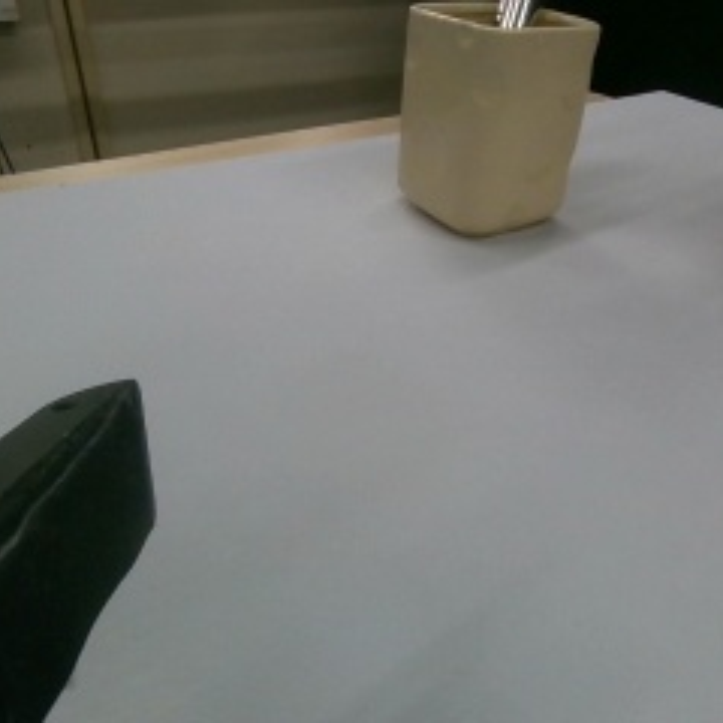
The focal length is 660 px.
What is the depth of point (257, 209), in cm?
38.5
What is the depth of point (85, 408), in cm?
8.1
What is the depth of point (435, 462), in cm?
22.7
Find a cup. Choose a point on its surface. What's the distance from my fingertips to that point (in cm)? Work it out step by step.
Where the fingertips would meet: at (445, 405), depth ≈ 11.4 cm
Cup: at (498, 82), depth ≈ 31.4 cm
Ahead = object depth - fingertip depth = 31.4 - 11.4 = 20.0 cm
Right of the fingertips ≈ 4.3 cm
Down from the fingertips ≈ -14.2 cm
Total distance = √(ahead² + right² + down²) = √(20.0² + 4.3² + (-14.2)²) = 24.9 cm
